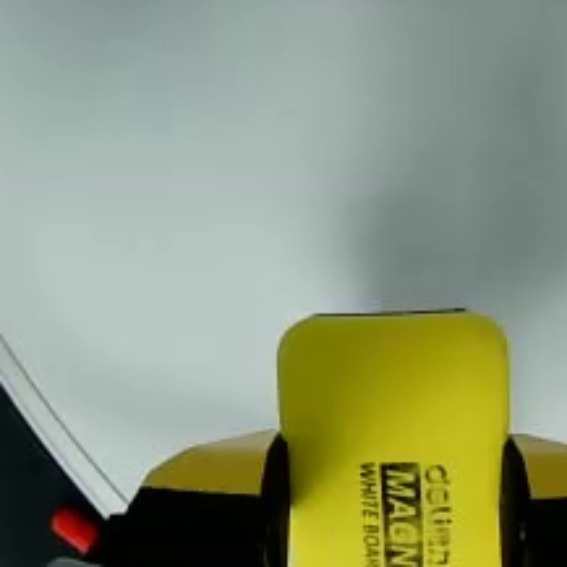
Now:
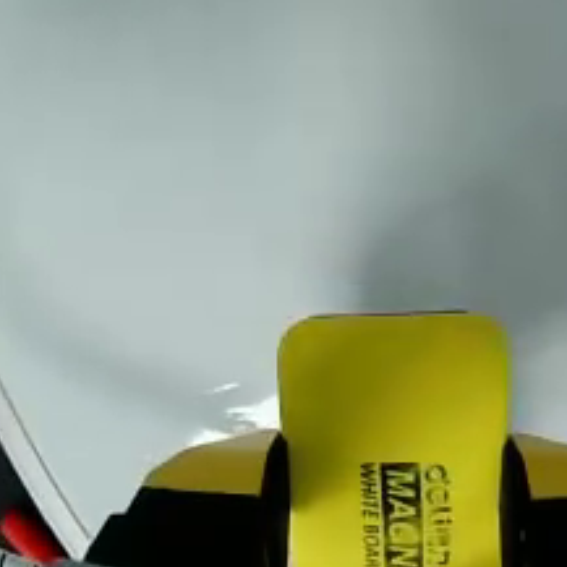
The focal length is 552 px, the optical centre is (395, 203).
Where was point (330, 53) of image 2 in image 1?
[280, 47]
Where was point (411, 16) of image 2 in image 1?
out of view
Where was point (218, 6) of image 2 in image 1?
[172, 32]
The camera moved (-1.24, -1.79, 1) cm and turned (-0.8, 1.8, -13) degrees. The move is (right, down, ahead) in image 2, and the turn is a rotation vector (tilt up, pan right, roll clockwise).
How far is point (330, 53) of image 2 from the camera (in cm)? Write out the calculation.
Match in image 1: (280, 47)
Lens distortion: too large to triangulate
Depth by eye ≈ 19.0 cm
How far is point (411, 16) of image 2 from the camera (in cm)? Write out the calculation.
Match in image 1: out of view, so can't triangulate
Depth by eye ≈ 19.1 cm
